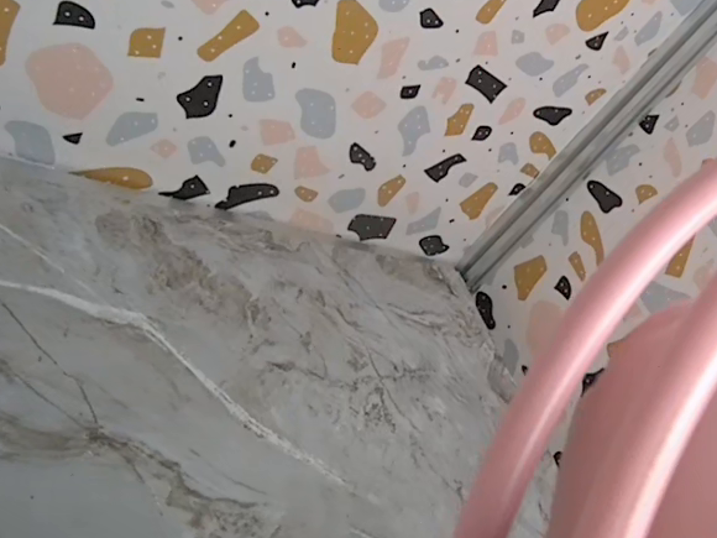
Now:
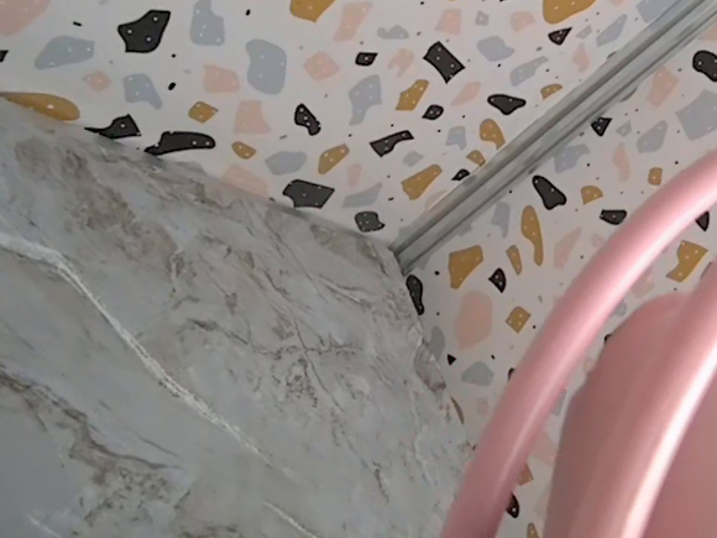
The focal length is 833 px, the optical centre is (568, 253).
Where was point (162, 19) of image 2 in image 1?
[215, 83]
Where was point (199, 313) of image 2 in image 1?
[277, 355]
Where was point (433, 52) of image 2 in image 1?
[474, 76]
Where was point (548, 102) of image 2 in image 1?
[594, 107]
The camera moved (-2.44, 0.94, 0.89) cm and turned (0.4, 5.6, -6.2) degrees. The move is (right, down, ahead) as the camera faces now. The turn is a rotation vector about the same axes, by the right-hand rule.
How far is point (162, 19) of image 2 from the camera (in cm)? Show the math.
In image 1: (215, 83)
Lens distortion: small, but non-square pixels can throw off triangulation
Estimated depth ≈ 61.9 cm
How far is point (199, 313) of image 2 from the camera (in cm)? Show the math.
In image 1: (277, 355)
Lens distortion: small
Without the rotation = (277, 355) rotated by (-0.4, -5.6, 6.2) degrees = (172, 327)
Disparity in x = 172 − 199 = -27 px
Pixels from centre = 172 − 568 = -396 px
Depth = (focal length × move right − pixels from centre × move ahead) / disparity = (833 × (-2.44) − (-396) × 0.89) / (-27) = (-2032.52 − (-352.44)) / (-27) = -1680.08 / (-27) = 62.2 cm
